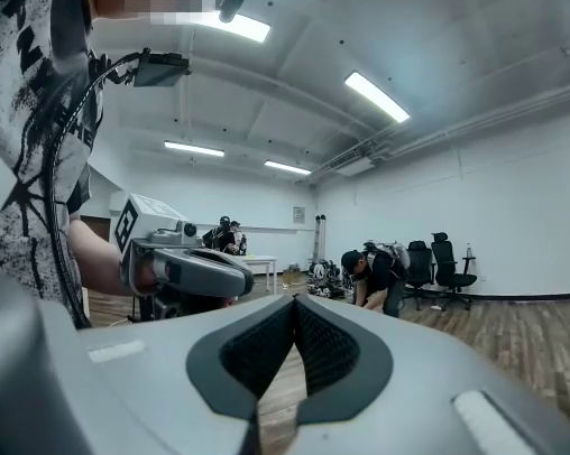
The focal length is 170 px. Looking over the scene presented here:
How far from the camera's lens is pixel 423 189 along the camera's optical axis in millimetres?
2730

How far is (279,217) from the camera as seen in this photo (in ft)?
17.98

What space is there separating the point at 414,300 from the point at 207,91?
515.7 cm

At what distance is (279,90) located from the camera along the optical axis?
2.33 meters

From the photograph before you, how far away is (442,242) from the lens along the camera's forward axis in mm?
2220

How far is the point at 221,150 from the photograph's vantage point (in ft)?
10.68

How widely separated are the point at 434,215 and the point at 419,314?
1854 millimetres

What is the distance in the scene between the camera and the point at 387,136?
2837mm

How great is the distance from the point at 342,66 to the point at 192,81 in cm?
243.6

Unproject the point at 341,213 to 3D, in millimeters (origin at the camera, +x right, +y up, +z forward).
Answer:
(1710, 414, 4929)

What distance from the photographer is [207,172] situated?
4518mm

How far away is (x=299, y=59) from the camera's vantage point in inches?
71.15

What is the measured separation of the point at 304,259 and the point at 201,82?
549.4 cm

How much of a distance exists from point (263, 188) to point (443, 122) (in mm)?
4864

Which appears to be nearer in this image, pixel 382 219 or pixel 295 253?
pixel 382 219

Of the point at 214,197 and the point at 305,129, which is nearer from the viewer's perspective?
the point at 305,129

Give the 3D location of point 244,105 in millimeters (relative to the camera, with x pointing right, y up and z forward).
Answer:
(-809, 2281, 2716)

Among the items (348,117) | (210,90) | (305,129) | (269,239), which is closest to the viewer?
(210,90)

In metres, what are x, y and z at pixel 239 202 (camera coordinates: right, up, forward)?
(-1.354, 0.738, 4.924)

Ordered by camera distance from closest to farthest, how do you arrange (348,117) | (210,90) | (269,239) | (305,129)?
(210,90), (348,117), (305,129), (269,239)

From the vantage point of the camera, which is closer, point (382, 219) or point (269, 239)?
point (382, 219)

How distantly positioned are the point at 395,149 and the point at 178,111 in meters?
4.41

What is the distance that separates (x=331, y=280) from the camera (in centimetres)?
432.4
